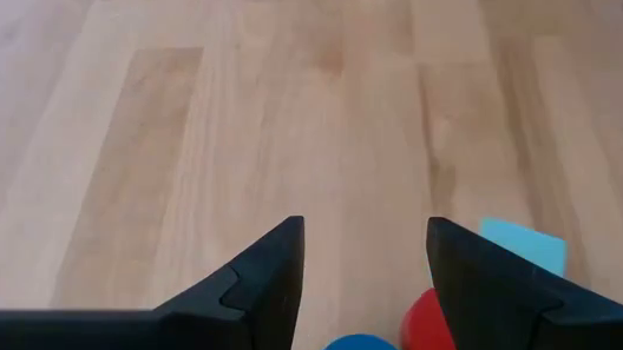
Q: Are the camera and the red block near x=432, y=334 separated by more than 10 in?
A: No.
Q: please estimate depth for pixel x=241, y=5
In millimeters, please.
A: About 277 mm.
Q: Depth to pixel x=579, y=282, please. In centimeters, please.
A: That's 16.8 cm.
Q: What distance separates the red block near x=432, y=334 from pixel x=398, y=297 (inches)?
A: Around 1.4 in, point to point.
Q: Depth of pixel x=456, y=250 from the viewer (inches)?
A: Around 3.3 in.
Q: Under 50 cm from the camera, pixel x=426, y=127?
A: Yes.
